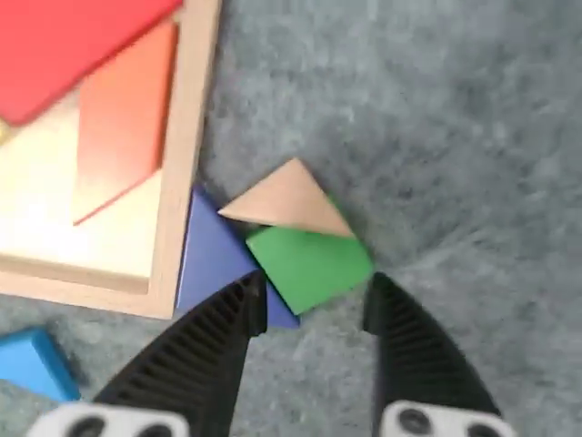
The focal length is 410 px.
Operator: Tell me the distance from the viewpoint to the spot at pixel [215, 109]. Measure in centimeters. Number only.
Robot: 14.0
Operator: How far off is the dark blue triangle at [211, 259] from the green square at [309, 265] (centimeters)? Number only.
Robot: 3.5
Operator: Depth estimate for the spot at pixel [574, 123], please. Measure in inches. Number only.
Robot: 5.5
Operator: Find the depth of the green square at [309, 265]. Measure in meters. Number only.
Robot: 0.149
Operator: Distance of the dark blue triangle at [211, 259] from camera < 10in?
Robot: yes
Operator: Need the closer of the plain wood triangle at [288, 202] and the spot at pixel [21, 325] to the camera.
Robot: plain wood triangle at [288, 202]
